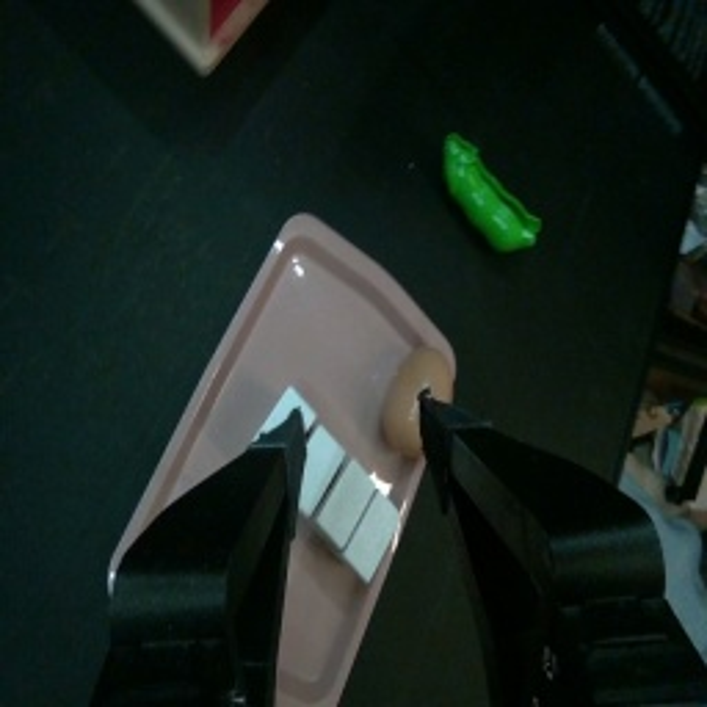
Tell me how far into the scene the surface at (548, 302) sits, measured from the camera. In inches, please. Around 14.3 inches
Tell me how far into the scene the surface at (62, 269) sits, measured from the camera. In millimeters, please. Around 255 millimeters
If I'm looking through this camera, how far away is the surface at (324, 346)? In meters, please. Around 0.298 meters
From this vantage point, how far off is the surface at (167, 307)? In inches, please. Around 10.6 inches
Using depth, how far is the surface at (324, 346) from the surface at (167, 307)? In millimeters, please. Around 102 millimeters
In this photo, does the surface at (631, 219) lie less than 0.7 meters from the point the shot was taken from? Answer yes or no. Yes
